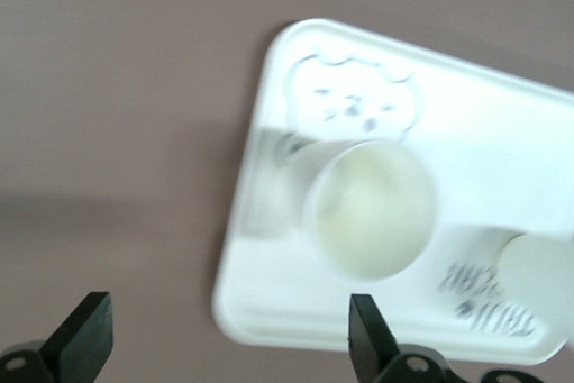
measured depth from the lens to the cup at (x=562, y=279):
29 centimeters
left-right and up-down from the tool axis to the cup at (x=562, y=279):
22 centimeters right and 3 centimeters down
